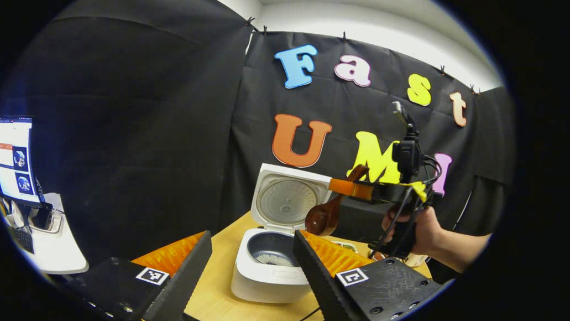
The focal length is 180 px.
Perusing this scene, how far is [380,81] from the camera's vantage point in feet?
2.656

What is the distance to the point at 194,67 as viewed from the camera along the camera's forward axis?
23.34 inches

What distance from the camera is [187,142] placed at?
2.215 ft

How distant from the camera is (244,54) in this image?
87.7 centimetres

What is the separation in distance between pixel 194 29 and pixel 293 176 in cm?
81.6

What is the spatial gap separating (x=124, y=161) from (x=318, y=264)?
664 millimetres

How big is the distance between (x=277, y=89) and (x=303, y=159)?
47.4 centimetres

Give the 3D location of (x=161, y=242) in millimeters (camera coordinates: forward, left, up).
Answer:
(603, 572, -460)

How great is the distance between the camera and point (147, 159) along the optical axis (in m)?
0.513

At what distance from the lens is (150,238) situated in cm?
54.7

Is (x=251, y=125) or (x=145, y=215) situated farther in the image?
(x=251, y=125)

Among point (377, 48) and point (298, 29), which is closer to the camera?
point (377, 48)

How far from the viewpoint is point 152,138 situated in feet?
1.696

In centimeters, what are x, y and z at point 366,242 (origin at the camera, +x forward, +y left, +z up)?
(84.0, -48.7, -53.0)

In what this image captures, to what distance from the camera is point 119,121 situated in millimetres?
371

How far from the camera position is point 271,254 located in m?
0.490

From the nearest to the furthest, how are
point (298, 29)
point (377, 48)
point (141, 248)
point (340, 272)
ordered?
point (340, 272), point (141, 248), point (377, 48), point (298, 29)

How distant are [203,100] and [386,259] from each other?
0.850 meters

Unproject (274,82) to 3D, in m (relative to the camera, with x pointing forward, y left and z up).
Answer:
(0.936, 0.048, 0.517)

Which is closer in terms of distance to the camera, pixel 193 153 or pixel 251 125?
pixel 193 153

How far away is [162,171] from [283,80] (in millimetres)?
837

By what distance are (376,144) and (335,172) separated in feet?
0.935

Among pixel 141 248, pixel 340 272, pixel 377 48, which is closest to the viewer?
pixel 340 272
